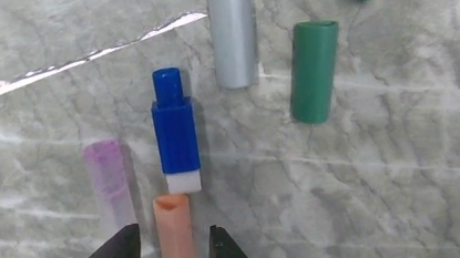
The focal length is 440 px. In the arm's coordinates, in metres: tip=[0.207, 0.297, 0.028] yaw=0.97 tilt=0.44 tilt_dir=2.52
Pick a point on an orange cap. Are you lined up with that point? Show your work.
Orange cap: pixel (176, 235)
Going straight down, the gripper lands at: (172, 224)
Gap right in the picture ≈ 0.001 m
Gap up in the picture ≈ -0.004 m
Picture right, in the arm's axes = (cos(yaw), sin(yaw)) = (cos(0.97), sin(0.97)) = (0.565, 0.825)
Picture up, in the arm's axes = (-sin(yaw), cos(yaw)) = (-0.825, 0.565)
Move = gap right × picture right + gap up × picture up = 0.001 × (0.565, 0.825) + (-0.004) × (-0.825, 0.565) = (0.004, -0.001) m
Target = tip + move = (0.207, 0.297) + (0.004, -0.001) = (0.211, 0.296) m
Distance to move = √(0.004² + (-0.001)²) = 0.004 m
Lined up (within 0.02 m)? 0.004 < 0.02, so yes
